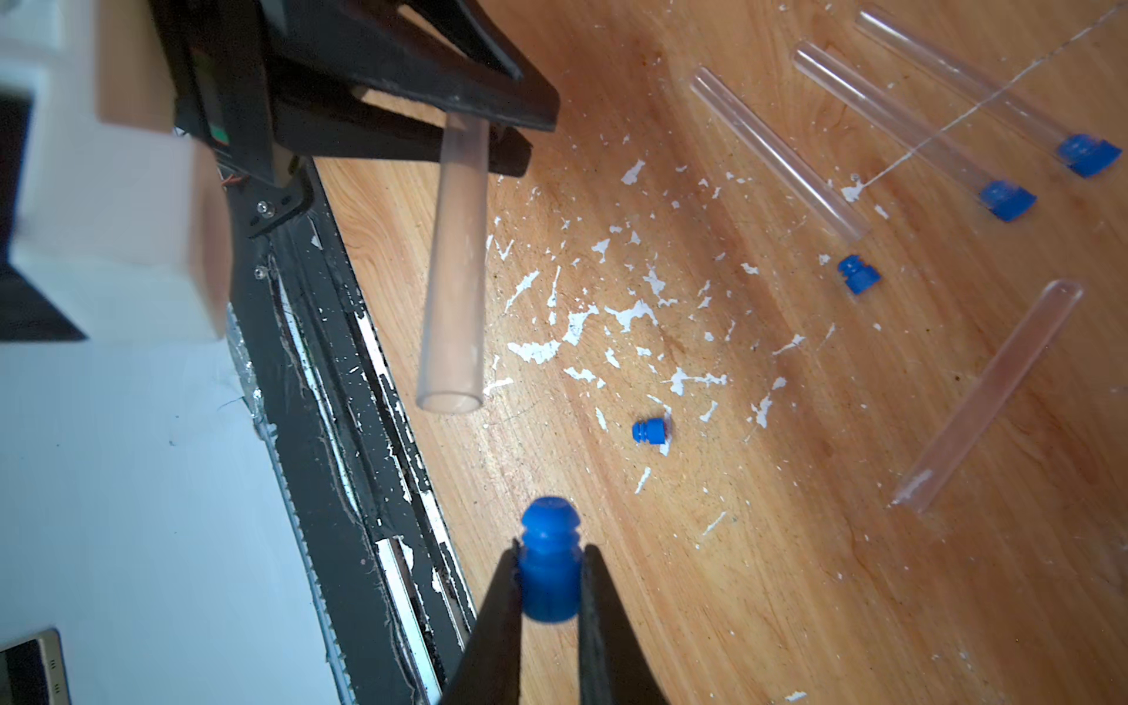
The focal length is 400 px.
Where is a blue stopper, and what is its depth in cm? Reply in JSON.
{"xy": [550, 559], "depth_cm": 8.6}
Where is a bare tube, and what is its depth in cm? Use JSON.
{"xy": [946, 449], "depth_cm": 23.3}
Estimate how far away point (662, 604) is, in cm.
26.3
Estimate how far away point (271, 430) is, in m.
0.330
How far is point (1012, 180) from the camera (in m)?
0.238
